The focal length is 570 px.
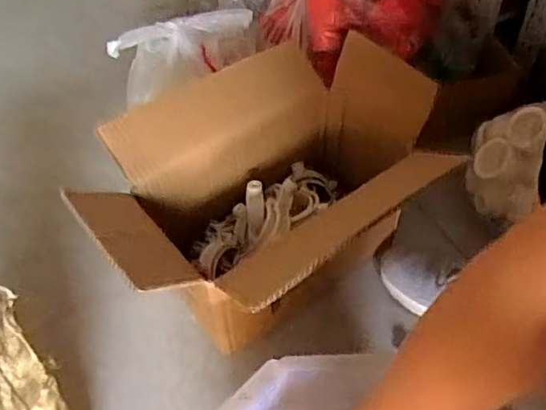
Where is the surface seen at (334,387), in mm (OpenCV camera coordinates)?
(59, 175, 543)

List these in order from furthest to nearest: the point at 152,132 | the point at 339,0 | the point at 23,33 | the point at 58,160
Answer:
the point at 23,33 → the point at 58,160 → the point at 339,0 → the point at 152,132

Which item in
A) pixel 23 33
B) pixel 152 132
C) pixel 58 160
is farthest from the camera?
pixel 23 33

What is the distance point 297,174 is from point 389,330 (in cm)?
27.7

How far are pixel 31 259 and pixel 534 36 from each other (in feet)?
3.13

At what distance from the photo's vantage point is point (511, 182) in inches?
31.58

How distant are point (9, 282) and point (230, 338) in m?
0.41

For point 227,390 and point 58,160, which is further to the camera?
point 58,160

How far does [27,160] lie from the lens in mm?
1036

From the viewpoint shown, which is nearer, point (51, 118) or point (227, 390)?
point (227, 390)

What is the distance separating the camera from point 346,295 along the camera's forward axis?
2.682 feet

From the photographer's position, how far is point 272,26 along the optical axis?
97.2 centimetres

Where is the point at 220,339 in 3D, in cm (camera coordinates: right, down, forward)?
(-6.6, 17.1, 72.5)

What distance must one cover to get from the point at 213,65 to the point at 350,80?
32.0cm

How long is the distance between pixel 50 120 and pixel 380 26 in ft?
2.04

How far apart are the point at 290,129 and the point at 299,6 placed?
0.24m

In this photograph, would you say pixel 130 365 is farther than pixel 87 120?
No

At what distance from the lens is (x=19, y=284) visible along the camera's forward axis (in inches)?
35.08

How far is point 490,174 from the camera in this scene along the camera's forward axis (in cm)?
81.2

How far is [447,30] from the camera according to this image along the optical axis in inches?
40.71

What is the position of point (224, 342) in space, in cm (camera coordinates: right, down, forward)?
(-6.1, 17.5, 72.5)

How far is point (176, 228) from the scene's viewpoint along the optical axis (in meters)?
0.81

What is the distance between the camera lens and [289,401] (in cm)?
55.1
